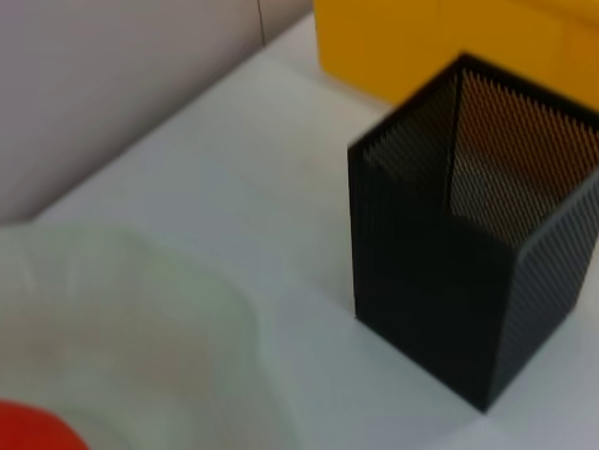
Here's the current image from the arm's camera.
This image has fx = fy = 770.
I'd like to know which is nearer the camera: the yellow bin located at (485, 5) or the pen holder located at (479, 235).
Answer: The pen holder
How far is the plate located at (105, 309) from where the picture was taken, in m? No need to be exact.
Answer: Roughly 0.34 m
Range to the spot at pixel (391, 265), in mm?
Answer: Roughly 305 mm
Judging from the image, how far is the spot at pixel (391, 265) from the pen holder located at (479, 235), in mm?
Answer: Roughly 58 mm
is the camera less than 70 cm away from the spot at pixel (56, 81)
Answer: Yes
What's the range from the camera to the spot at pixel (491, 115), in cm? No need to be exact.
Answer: Roughly 31 cm
